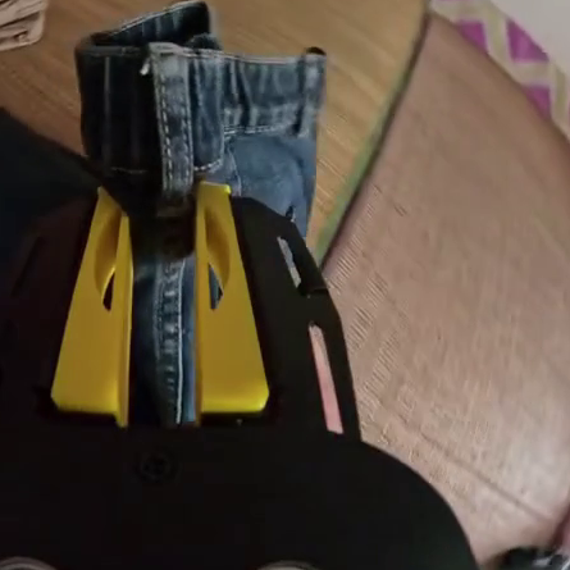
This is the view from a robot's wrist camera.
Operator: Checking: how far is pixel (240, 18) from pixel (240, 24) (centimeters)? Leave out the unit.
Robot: 2.9
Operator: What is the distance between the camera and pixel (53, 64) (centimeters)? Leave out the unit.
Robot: 46.0
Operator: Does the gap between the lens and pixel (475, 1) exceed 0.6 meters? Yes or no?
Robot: Yes
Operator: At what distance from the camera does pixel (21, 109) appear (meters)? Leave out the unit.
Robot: 0.410
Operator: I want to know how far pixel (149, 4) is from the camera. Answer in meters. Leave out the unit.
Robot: 0.610
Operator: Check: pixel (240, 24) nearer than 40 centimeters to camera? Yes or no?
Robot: No
